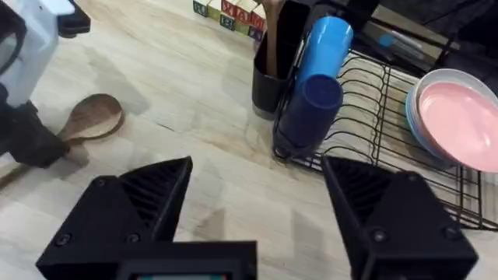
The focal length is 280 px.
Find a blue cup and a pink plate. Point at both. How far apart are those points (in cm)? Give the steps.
Blue cup: at (331, 34), depth ≈ 47.8 cm
Pink plate: at (459, 113), depth ≈ 50.9 cm
Difference across the image ≈ 27.2 cm
Depth difference = 50.9 - 47.8 = 3.1 cm
Distance = sqrt(difference across the image^2 + depth difference^2) = sqrt(27.2^2 + 3.1^2) = 27.4 cm
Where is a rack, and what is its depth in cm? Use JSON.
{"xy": [370, 138], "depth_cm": 51.7}
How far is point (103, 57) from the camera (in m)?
0.496
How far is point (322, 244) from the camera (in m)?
0.432
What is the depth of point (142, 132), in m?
0.455
